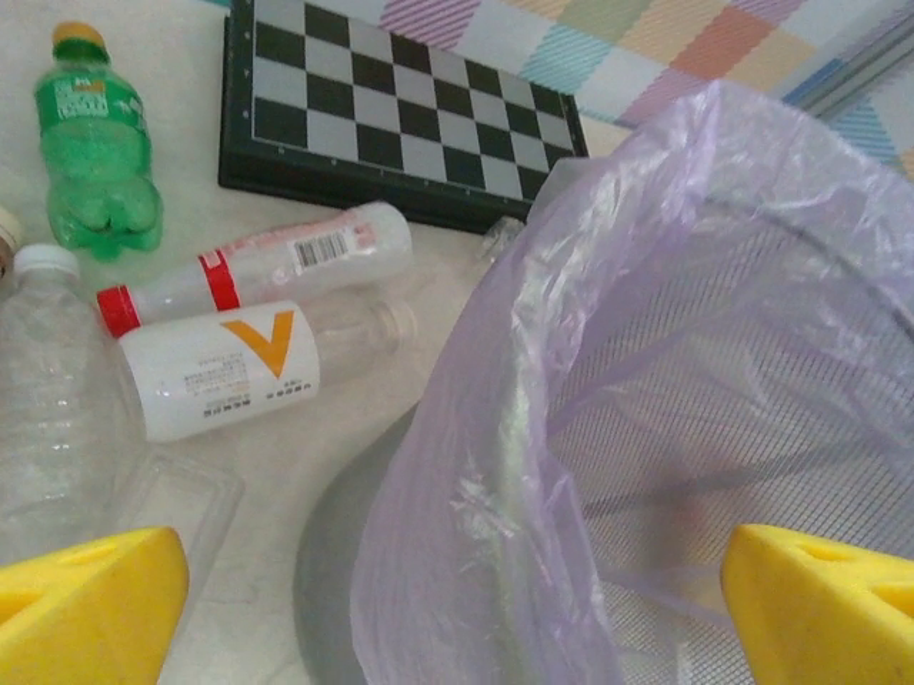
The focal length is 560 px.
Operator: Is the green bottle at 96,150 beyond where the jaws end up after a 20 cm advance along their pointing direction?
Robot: Yes.
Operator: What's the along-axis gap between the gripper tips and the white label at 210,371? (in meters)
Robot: 0.197
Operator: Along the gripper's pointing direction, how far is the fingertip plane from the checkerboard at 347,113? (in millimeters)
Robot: 422
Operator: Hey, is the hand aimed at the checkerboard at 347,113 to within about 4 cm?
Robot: No.
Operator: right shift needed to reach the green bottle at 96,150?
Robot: No.
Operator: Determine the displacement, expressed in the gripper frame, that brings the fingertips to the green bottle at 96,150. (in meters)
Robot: 0.209 left, 0.031 up, 0.279 forward
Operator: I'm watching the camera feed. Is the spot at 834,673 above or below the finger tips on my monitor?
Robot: Below.
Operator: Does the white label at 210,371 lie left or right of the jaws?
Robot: left
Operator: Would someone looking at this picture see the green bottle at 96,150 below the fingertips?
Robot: No.
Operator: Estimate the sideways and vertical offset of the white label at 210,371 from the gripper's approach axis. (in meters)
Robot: 0.129 left, 0.073 down
